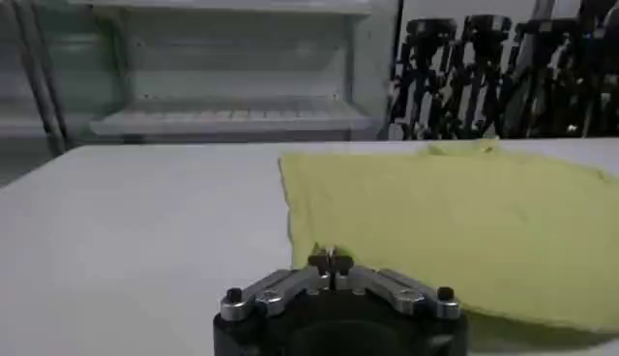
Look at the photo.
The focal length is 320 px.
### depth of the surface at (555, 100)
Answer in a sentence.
That's 133.4 cm.

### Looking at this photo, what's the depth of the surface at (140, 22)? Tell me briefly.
Somewhere near 120.6 cm.

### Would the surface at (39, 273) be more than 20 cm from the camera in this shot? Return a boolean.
True

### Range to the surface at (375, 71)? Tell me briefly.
Depth: 107.2 cm.

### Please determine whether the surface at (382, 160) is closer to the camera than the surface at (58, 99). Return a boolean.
True

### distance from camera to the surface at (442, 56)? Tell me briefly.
110.4 cm or so.

